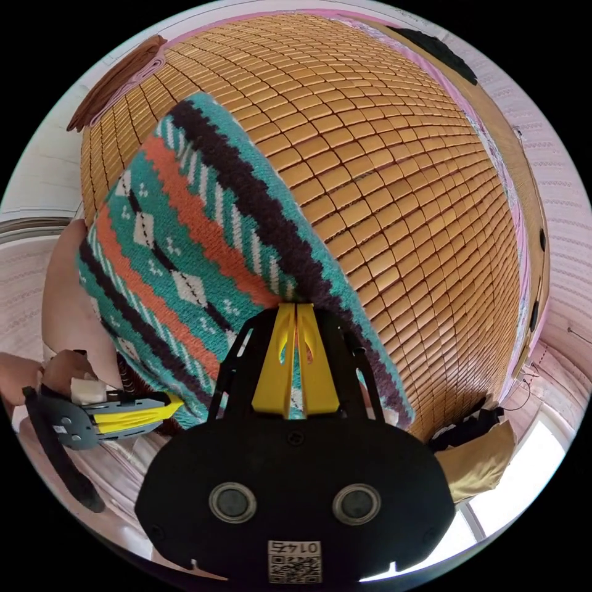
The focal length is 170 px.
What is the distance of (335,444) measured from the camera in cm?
4.2

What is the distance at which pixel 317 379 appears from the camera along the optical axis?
69 mm

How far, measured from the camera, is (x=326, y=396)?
0.063m

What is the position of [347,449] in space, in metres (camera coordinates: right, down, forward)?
(0.015, 0.044, 0.040)

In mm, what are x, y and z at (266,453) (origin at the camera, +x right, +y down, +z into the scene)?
(-9, 45, 39)

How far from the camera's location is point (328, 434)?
0.146ft

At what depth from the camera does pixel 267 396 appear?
0.062m

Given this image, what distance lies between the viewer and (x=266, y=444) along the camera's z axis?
0.042m

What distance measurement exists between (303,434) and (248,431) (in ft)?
0.056

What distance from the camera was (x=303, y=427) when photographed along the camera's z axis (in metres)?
0.047

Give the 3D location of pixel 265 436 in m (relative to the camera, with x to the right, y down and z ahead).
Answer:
(-0.010, 0.041, 0.044)

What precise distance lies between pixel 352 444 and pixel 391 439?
1.4 cm

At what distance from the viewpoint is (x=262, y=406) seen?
5.9 centimetres

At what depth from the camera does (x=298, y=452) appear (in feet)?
0.131
